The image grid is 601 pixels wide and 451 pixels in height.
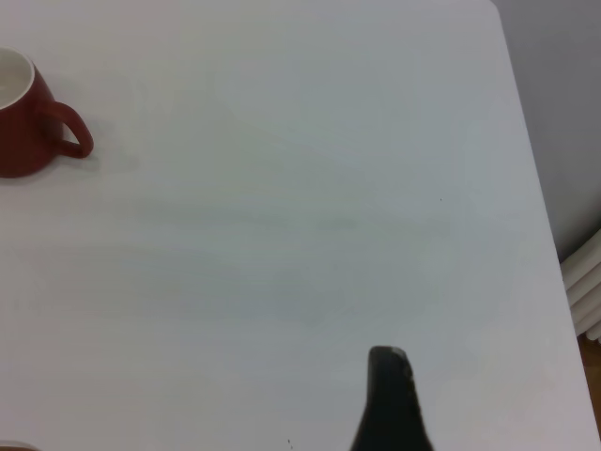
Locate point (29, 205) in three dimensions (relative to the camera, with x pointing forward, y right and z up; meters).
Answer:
(0.526, -0.243, 0.023)

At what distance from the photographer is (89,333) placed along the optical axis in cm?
47.4

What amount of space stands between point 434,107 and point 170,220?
31.3 cm

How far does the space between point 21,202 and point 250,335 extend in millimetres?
245

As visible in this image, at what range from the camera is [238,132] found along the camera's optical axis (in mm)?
589

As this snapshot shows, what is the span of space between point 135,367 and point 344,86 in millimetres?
368

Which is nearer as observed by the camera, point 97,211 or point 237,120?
point 97,211

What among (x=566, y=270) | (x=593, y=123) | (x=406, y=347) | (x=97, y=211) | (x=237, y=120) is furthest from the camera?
(x=566, y=270)

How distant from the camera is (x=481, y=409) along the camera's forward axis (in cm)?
47.1

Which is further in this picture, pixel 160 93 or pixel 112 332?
pixel 160 93

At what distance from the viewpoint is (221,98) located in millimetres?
610

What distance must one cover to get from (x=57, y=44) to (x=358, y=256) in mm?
400

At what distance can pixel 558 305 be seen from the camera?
1.721 ft

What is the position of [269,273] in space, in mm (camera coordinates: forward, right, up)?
(514, -23, -39)

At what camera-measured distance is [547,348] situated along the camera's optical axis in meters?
0.503

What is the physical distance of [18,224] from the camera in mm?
516

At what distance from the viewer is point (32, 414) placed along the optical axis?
439 mm

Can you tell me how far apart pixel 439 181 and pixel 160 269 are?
0.289 meters

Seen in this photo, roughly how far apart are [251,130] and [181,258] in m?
0.162

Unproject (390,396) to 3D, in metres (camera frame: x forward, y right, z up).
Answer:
(0.102, 0.017, -0.030)

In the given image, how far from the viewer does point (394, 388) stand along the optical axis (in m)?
0.105

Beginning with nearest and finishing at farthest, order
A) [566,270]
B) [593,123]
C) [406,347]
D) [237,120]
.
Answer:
[406,347]
[237,120]
[593,123]
[566,270]

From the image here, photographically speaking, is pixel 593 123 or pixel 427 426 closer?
pixel 427 426
